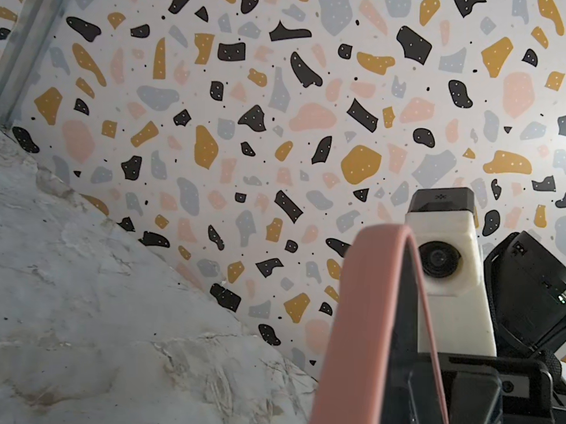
Q: How much distance separates the camera from the spot at pixel (345, 331)? Tell me briefly.
A: Somewhere near 2.7 in.
Q: What's the camera's distance to the spot at pixel (46, 318)? Tell me briefly.
A: It's 18.0 in away.
Q: Out of the spot at pixel (298, 305) and the spot at pixel (12, 350), which is closer in? Tell me briefly.
A: The spot at pixel (12, 350), I think.
Q: How far from the camera would you say the spot at pixel (196, 21) is? Tell me briefly.
A: Depth: 25.3 in.
Q: Give me the depth of the spot at pixel (286, 214). Tell me briefly.
A: Its depth is about 26.3 in.
Q: Range to the spot at pixel (314, 329)? Tell me briefly.
A: The spot at pixel (314, 329) sits about 27.1 in away.
Q: Any idea how far the spot at pixel (314, 329) is from the spot at pixel (12, 350)? Tell me briefly.
A: It comes to 16.5 in.
